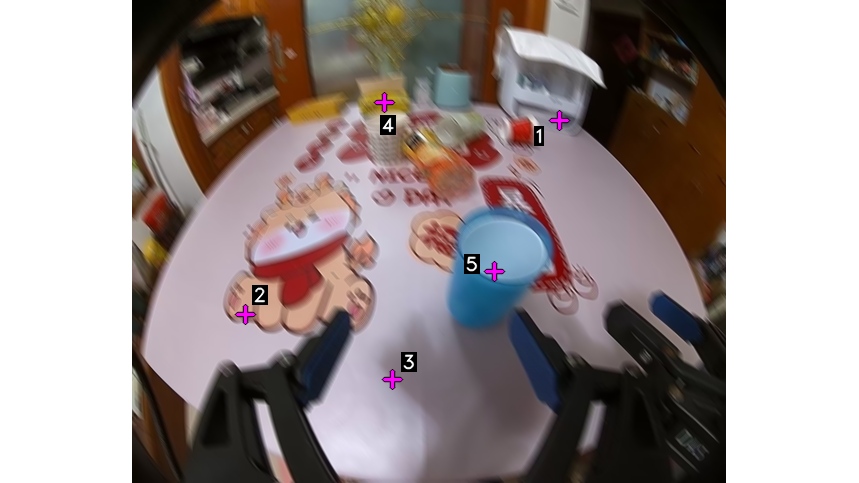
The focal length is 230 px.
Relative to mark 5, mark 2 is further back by 6.0 cm.
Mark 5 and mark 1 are 69.5 cm apart.
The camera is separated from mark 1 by 54.5 cm.
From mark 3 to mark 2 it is 19.1 cm.
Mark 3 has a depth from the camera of 17.8 cm.
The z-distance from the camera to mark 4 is 51.3 cm.
